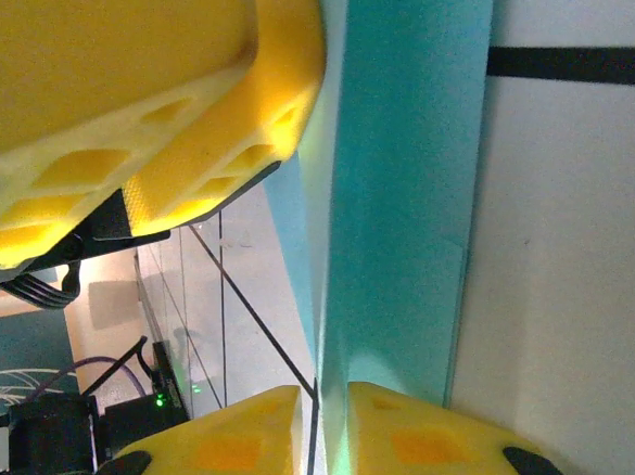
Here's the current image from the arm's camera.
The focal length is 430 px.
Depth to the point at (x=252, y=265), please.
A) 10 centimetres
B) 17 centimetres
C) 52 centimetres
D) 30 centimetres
B
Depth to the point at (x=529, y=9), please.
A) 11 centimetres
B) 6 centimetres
B
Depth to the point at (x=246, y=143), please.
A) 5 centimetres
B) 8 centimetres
B
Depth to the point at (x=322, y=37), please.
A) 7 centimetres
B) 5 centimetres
A
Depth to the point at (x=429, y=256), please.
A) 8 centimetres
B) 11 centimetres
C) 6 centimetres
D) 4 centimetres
A
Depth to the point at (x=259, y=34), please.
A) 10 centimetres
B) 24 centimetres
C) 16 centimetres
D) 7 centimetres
D
